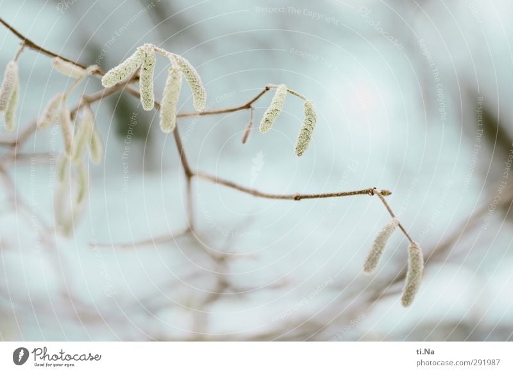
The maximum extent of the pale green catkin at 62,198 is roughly 32 mm.
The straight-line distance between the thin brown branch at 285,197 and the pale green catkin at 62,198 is 95 mm.
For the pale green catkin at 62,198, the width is 6 mm.
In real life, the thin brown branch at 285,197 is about 87 mm long.
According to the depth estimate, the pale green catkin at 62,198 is 321 mm from the camera.
